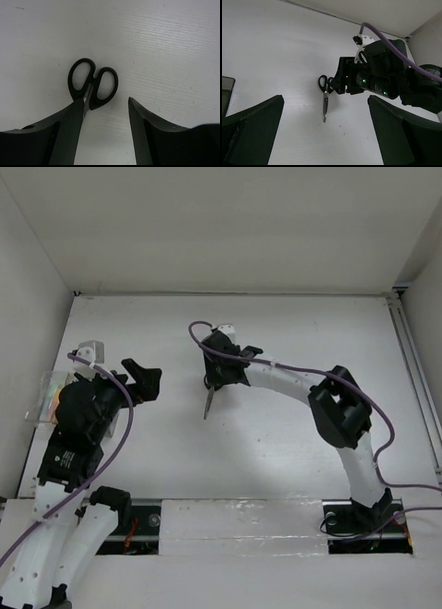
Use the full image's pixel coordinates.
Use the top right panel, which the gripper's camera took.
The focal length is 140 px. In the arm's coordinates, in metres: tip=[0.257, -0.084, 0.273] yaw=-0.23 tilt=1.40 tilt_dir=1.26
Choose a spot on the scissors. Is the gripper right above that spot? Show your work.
Scissors: pixel (325, 102)
Going straight down, the gripper lands at: (284, 133)
Error right in the picture ≈ 0.112 m
Error up in the picture ≈ 0.101 m
Picture right, in the arm's axes = (cos(yaw), sin(yaw)) = (cos(-0.23), sin(-0.23)) = (0.974, -0.228)
Picture up, in the arm's axes = (-sin(yaw), cos(yaw)) = (0.228, 0.974)
Move = error right · picture right + error up · picture up = 0.112 · (0.974, -0.228) + 0.101 · (0.228, 0.974) = (0.132, 0.073) m
New position = tip + move = (0.257, -0.084) + (0.132, 0.073) = (0.389, -0.011) m
Length of the move = √(0.132² + 0.073²) = 0.151 m
Lined up (within 0.02 m)? 0.151 ≥ 0.02, so no
